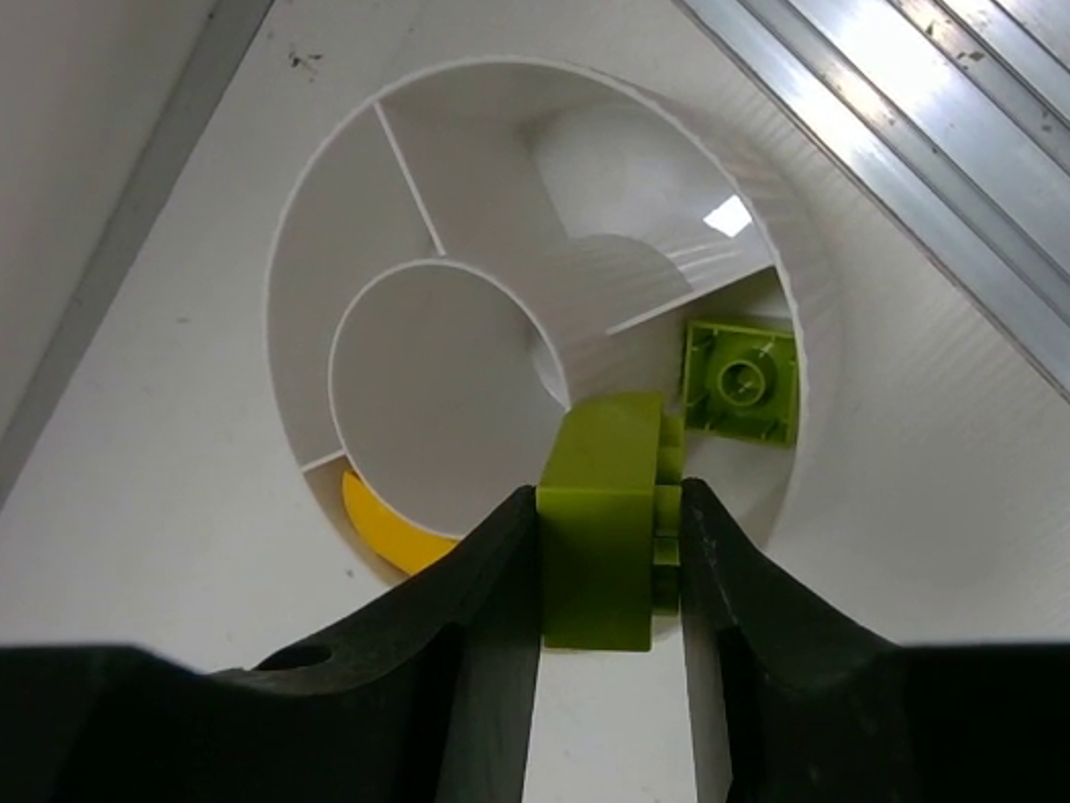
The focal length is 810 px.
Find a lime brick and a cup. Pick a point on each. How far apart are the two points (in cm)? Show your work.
Lime brick: pixel (602, 461), depth ≈ 14.2 cm
Cup: pixel (457, 127), depth ≈ 20.3 cm
Offset in the image plane ≈ 8.9 cm
Depth offset = 20.3 − 14.2 = 6.1 cm
Distance = √(offset in the image plane² + depth offset²) = √(8.9² + 6.1²) = 10.8 cm
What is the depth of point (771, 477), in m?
0.26
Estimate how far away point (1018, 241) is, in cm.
24.1
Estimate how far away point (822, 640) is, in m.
0.08
